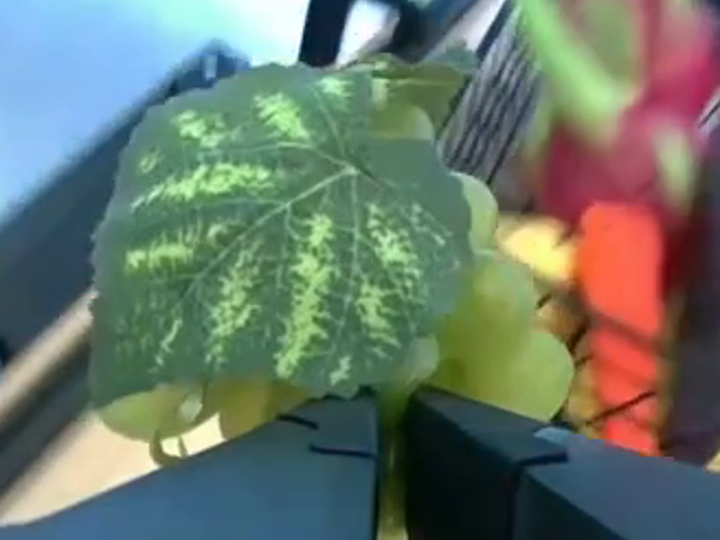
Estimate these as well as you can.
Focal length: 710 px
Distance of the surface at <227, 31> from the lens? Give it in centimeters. around 156.5 cm
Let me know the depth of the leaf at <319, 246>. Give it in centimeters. around 10.1 cm
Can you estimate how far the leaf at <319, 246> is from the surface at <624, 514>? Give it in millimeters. around 60 mm
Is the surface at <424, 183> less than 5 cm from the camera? no
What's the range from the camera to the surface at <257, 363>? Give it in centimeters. around 9.8 cm
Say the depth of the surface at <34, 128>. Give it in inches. around 50.7 in
